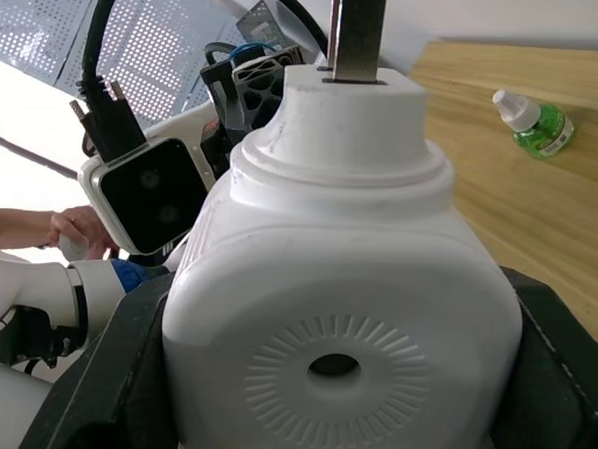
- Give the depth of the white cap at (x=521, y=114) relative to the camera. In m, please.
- 0.432 meters.
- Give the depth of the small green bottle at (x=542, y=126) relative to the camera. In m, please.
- 0.440 meters.
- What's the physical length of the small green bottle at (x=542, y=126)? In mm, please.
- 88 millimeters.
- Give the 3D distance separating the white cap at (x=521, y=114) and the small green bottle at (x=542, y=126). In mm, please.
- 28 millimeters.
